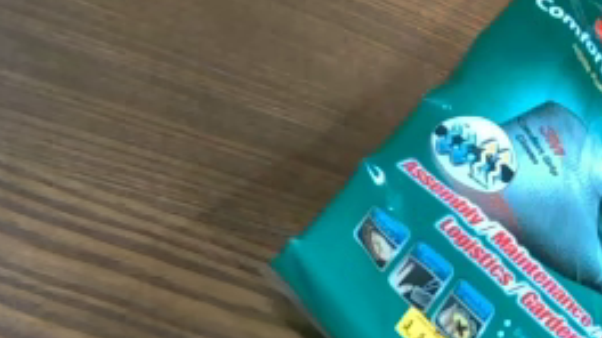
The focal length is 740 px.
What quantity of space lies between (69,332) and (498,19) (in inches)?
8.19

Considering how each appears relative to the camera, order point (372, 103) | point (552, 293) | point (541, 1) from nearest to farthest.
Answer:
point (552, 293), point (372, 103), point (541, 1)

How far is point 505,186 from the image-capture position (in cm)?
25.4

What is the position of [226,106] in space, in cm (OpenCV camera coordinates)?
(-2.6, -2.3, 26.5)

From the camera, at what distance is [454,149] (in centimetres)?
25.5

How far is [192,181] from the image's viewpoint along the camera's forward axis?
0.813ft

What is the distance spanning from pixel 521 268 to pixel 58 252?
5.65 inches

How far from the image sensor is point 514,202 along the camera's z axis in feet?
0.83

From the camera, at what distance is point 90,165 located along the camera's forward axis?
0.778 feet

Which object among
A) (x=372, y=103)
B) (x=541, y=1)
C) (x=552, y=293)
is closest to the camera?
(x=552, y=293)

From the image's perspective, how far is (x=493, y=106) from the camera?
27.6cm

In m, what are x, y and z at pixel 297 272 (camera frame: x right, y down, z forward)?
(-0.001, 0.029, 0.215)

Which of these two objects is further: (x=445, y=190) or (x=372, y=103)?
(x=372, y=103)

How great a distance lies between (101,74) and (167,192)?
47 millimetres

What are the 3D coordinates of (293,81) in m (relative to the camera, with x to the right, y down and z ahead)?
(-0.003, -0.034, 0.280)

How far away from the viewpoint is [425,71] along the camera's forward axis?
308mm

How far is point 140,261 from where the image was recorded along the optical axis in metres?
0.23

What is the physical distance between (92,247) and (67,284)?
0.01 meters

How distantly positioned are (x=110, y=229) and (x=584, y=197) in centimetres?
16.8

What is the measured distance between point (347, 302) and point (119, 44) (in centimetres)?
12.0

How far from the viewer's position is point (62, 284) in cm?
22.0

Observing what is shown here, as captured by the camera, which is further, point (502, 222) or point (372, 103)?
point (372, 103)
